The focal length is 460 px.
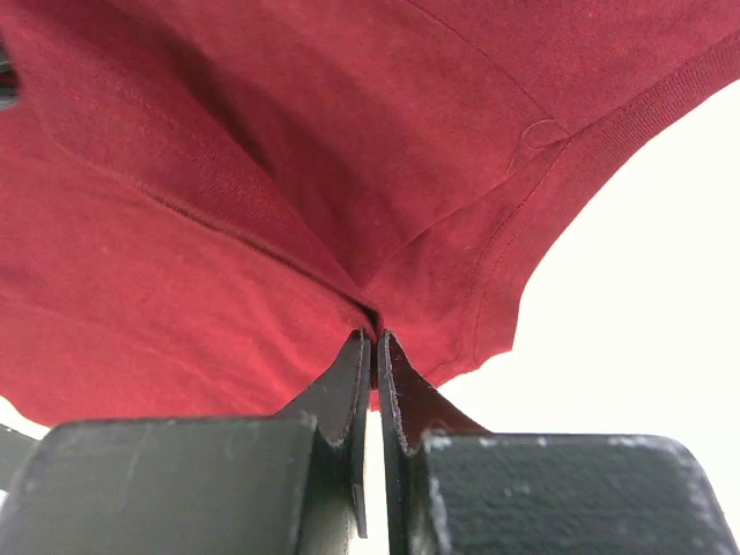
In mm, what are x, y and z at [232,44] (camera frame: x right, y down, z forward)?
(-52, -86, 161)

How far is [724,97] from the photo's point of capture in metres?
0.15

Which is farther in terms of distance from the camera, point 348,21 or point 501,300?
point 501,300

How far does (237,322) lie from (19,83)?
14.9cm

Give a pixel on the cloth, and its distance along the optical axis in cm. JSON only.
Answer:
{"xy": [231, 174], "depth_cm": 13.7}

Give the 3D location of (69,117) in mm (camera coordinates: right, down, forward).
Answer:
(-87, -47, 126)

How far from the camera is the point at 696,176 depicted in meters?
0.17

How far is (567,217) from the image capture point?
0.603 ft

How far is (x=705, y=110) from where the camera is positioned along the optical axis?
6.07 inches

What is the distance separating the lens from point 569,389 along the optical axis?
24.3 centimetres

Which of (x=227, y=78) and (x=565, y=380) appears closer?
(x=227, y=78)

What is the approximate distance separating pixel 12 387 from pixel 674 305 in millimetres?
419

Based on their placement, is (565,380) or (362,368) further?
(565,380)

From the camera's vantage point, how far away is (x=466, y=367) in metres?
0.23

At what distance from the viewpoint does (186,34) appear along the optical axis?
160 mm

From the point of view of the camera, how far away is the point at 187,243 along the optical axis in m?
0.22

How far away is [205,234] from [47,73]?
0.336 feet

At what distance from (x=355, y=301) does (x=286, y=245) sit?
29mm
